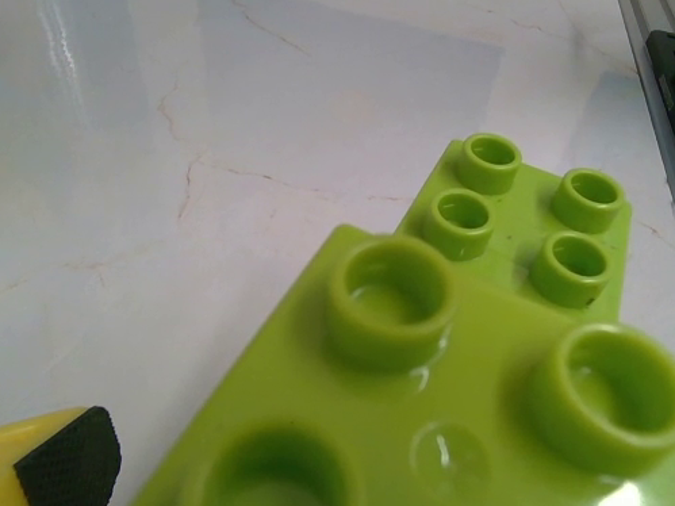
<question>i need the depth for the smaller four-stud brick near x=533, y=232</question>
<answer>Close to 7.9 centimeters.</answer>
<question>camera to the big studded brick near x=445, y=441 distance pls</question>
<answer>I'd say 5.6 centimeters.</answer>
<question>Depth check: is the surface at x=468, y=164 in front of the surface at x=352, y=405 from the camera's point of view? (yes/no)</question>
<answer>No</answer>
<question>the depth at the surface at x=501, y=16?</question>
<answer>That's 40.4 centimeters.</answer>
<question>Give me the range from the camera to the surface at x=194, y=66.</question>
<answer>Estimated at 30.5 centimeters.</answer>
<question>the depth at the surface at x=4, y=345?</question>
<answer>The surface at x=4, y=345 sits about 17.4 centimeters away.</answer>
